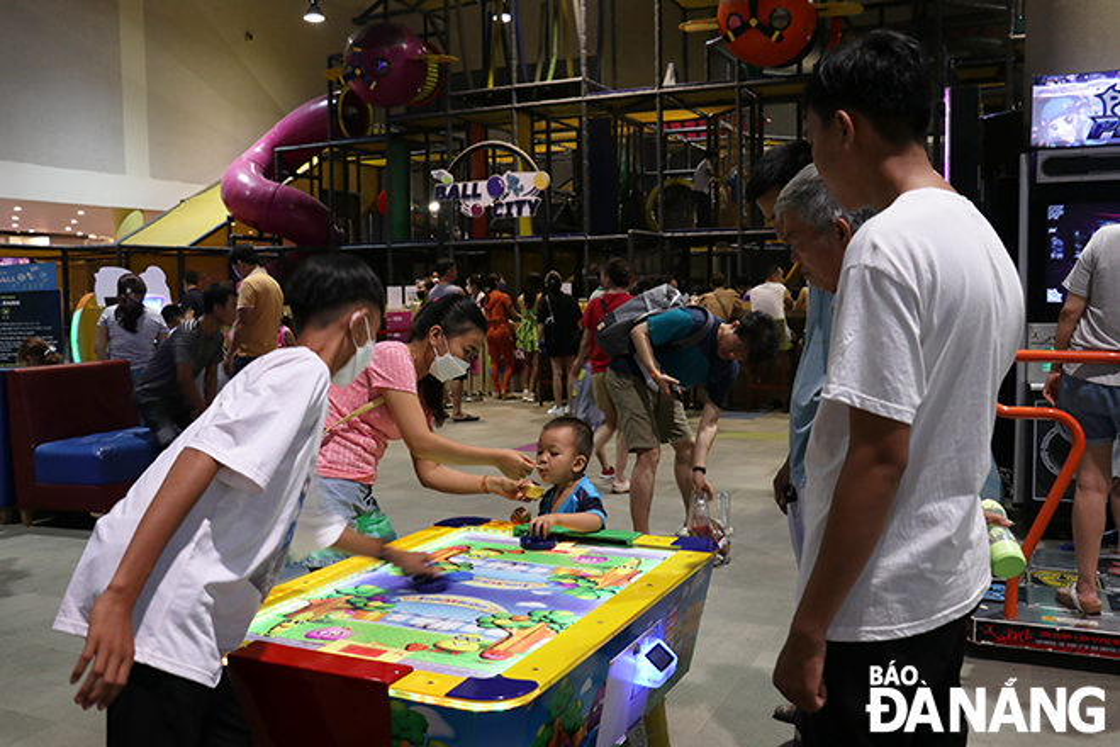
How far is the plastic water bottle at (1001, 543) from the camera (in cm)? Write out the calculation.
Opposite edges: (996, 500), (1008, 579)
Real size ≈ 16.6 cm
Size in the image = √((1008 - 996)² + (579 - 500)²) = 80 px
Focal length ≈ 890 px
Depth = focal length · real size / size in the image = 890 · 16.6 / 80 = 184.7 cm
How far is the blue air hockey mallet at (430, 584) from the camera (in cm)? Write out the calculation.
Opposite edges: (411, 584), (449, 584)
Real size ≈ 8.6 cm
Size in the image = 449 - 411 = 38 px
Depth = focal length · real size / size in the image = 890 · 8.6 / 38 = 201.4 cm
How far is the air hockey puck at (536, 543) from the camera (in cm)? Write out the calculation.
Opposite edges: (520, 541), (556, 544)
Real size ≈ 9.5 cm
Size in the image = √((556 - 520)² + (544 - 541)²) = 36 px
Depth = focal length · real size / size in the image = 890 · 9.5 / 36 = 234.9 cm
